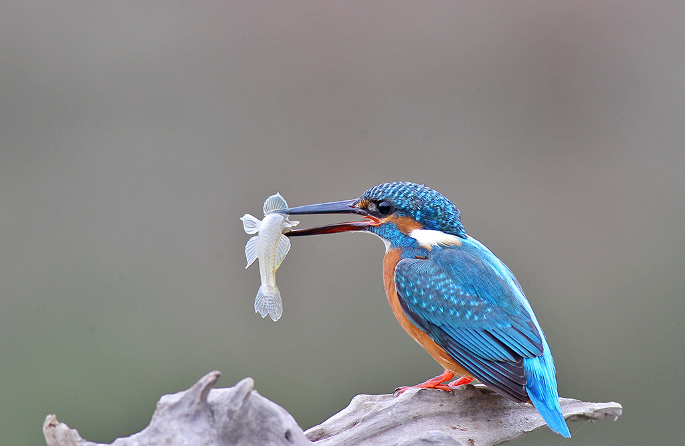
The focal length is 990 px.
Prompt: How far is the bird @ (451, 294) from me, looking through this camera?
Response: About 15.6 in.

Prompt: Let me know the depth of the point at (475, 365).
Response: About 15.0 in.

Prompt: Can you tell how far the point at (455, 281) is from the camera?
Response: About 15.7 in.

Prompt: What's the depth to the point at (433, 242)?
Response: About 16.3 in.

Prompt: What is the true 3D distance from the point at (455, 281) to the point at (433, 242)?
Response: About 0.9 in.

